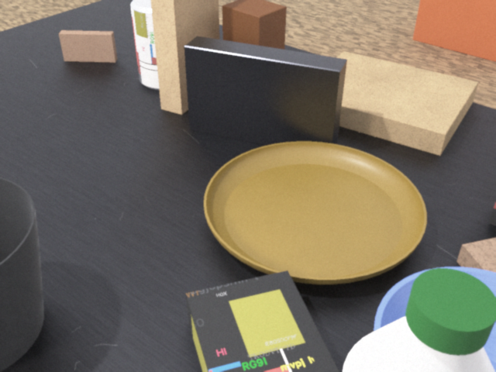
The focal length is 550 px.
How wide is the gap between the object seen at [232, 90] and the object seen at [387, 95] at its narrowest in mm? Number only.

40

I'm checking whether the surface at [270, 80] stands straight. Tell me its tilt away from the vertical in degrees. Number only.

0

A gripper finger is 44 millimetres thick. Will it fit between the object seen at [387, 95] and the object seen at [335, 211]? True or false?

True.

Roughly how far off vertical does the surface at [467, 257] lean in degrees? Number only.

1

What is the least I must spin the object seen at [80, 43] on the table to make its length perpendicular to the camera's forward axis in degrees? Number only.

3

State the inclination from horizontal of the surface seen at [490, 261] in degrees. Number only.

0

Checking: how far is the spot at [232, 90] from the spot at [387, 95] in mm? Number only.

198

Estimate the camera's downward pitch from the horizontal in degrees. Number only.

36

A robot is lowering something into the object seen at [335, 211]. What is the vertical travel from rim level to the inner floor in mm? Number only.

17

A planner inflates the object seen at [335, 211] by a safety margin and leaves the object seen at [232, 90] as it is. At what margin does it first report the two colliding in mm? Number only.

3

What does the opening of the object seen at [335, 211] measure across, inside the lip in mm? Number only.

200

